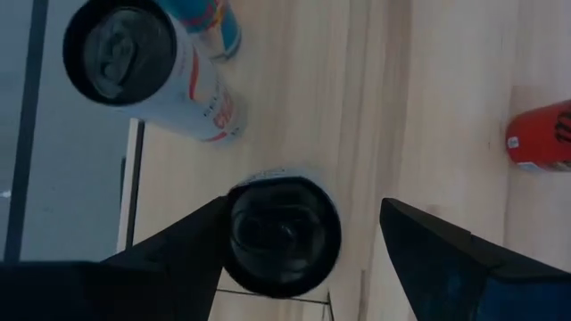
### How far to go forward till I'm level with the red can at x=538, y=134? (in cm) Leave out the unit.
15.7

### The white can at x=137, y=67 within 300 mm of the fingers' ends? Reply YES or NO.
YES

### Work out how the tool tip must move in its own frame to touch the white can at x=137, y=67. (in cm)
7.9 to the left, then 5.2 up, then 4.2 forward

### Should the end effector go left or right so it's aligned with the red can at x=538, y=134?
right

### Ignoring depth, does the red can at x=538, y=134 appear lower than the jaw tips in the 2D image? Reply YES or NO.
NO

